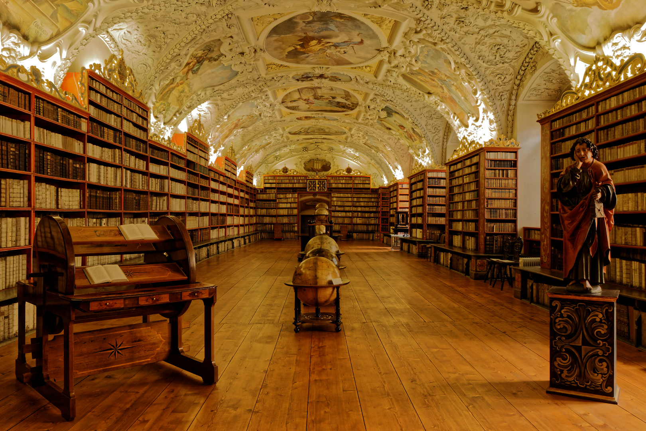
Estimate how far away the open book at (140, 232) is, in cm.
349.8
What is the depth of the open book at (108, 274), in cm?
315.8
